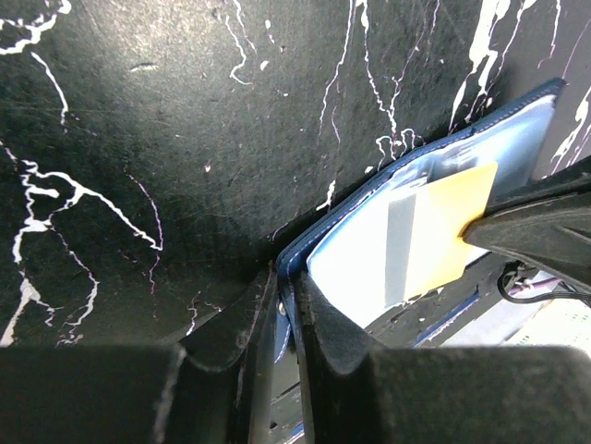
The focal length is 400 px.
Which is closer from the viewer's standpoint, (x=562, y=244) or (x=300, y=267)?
(x=300, y=267)

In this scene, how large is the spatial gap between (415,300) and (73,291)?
0.23 m

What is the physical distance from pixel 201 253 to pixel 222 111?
1.78 inches

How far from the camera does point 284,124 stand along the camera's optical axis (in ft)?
0.37

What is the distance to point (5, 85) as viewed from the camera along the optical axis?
6.8cm

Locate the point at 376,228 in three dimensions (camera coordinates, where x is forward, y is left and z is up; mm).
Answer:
(161, -32, -2)

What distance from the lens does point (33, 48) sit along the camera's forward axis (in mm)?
68

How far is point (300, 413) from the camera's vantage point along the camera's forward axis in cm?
27.0

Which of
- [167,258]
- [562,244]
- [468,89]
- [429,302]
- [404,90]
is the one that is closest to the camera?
[167,258]

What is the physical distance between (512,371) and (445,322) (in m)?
0.36

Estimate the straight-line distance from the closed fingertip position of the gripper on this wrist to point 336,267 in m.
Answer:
0.02

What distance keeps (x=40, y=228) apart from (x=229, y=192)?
0.157 ft

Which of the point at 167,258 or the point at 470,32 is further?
the point at 470,32

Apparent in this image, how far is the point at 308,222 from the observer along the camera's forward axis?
0.15 m

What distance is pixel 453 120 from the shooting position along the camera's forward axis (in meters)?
0.17

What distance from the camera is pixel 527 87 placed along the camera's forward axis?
0.19 metres

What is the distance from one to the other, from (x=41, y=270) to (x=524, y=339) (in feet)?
2.86

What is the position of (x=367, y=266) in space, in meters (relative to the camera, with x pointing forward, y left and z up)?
(0.173, -0.031, -0.019)

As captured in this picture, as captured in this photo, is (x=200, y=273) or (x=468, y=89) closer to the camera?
(x=200, y=273)

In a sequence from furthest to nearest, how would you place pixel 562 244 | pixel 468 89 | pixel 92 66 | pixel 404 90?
pixel 562 244 → pixel 468 89 → pixel 404 90 → pixel 92 66

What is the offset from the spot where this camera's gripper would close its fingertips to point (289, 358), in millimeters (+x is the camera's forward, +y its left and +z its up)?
(56, -2, -51)

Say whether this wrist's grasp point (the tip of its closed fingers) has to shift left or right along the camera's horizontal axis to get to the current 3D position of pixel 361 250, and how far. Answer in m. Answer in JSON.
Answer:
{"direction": "right", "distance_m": 0.031}

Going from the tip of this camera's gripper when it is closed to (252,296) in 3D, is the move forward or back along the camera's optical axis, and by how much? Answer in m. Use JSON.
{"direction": "back", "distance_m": 0.038}

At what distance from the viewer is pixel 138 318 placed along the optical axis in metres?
0.12

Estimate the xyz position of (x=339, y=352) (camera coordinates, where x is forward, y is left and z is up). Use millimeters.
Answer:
(73, -8, -24)

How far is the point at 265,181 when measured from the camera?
12.1 cm

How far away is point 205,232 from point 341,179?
53 millimetres
